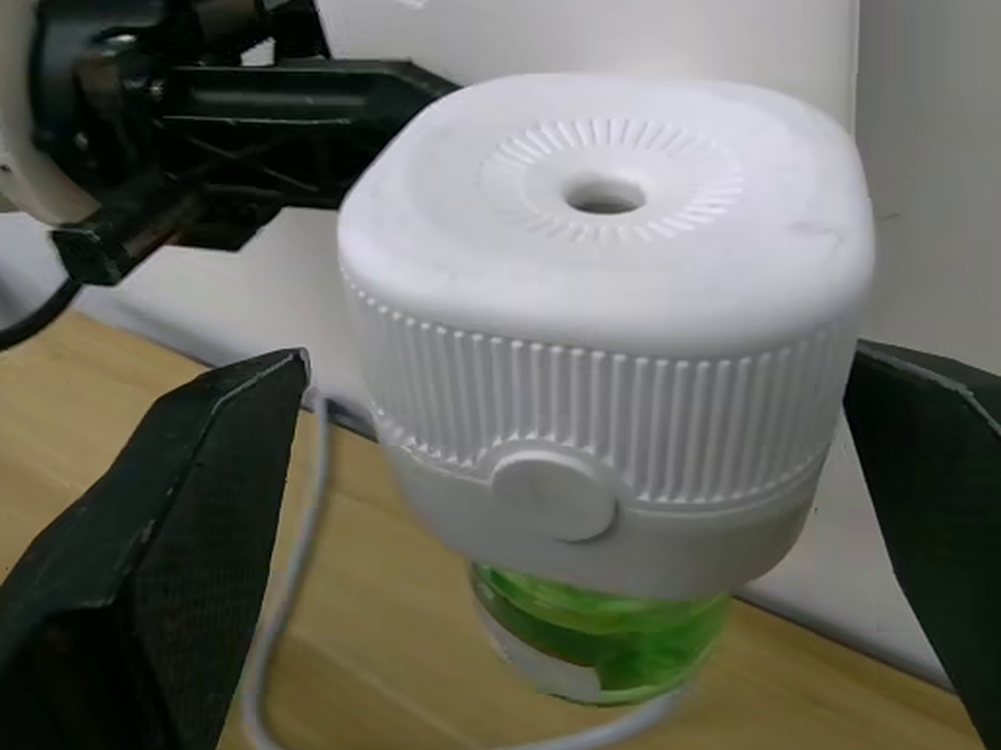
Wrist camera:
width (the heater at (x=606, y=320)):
2.0 inches
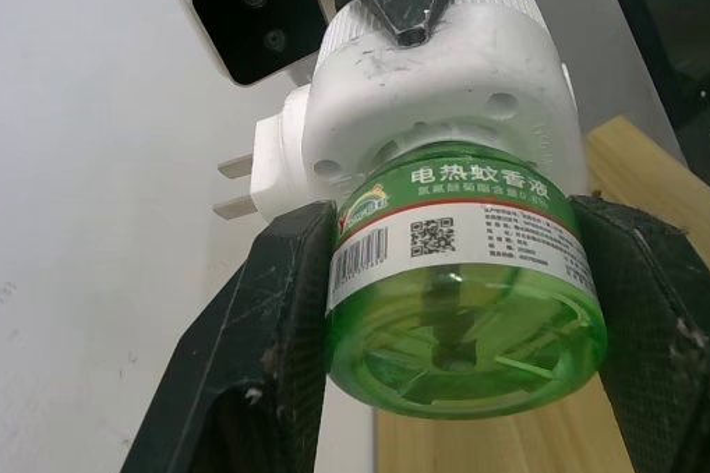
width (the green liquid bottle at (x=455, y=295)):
1.4 inches
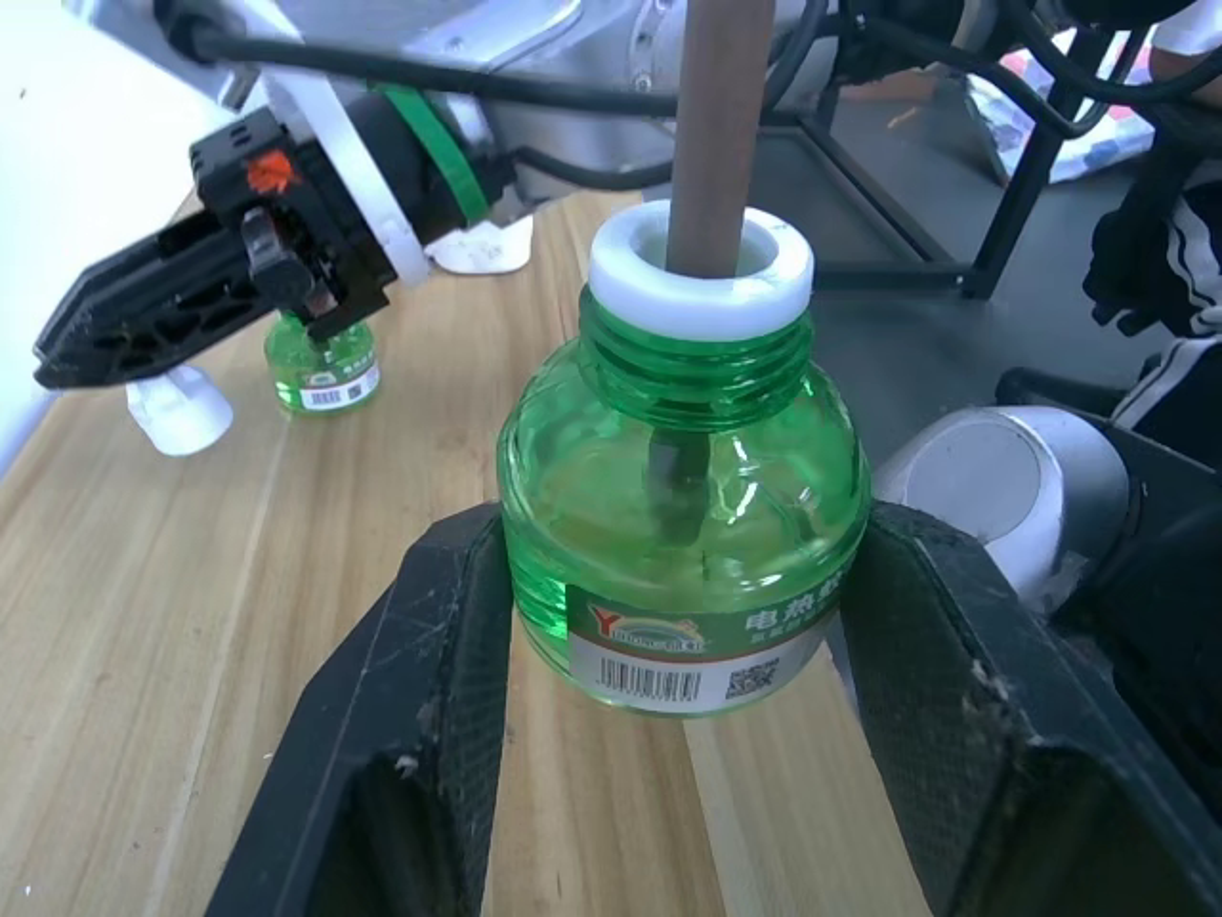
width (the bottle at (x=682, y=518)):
1.6 inches
